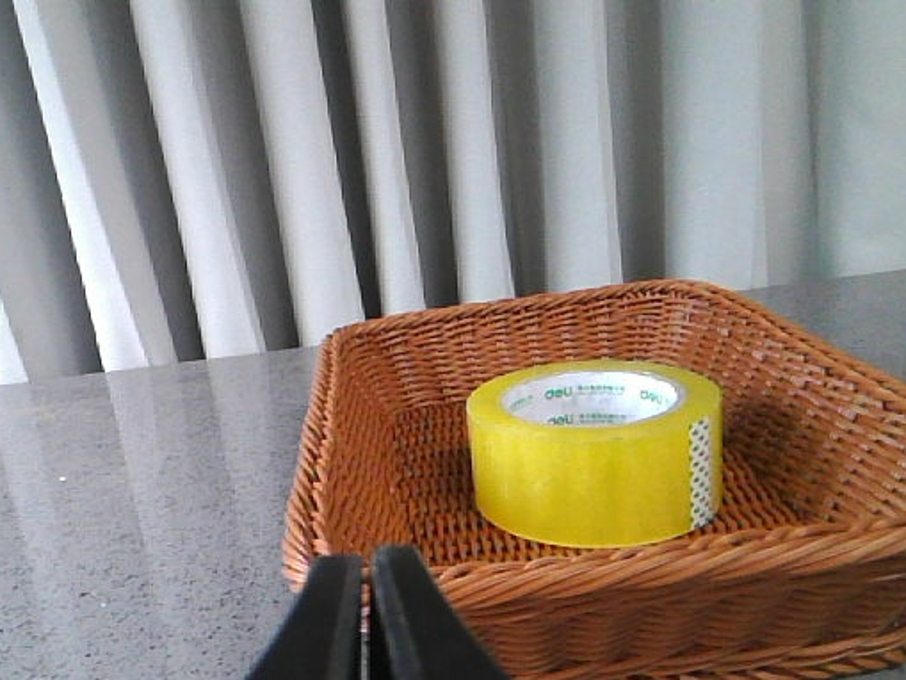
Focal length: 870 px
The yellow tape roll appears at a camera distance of 34.7 cm.
